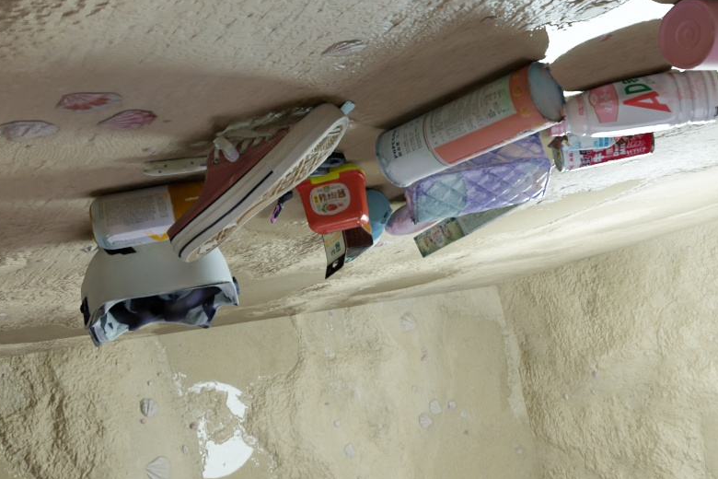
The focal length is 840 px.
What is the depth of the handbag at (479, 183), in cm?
115.2
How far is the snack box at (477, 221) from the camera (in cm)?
145.8
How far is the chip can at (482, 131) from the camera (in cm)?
93.0
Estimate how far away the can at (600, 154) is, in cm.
120.3
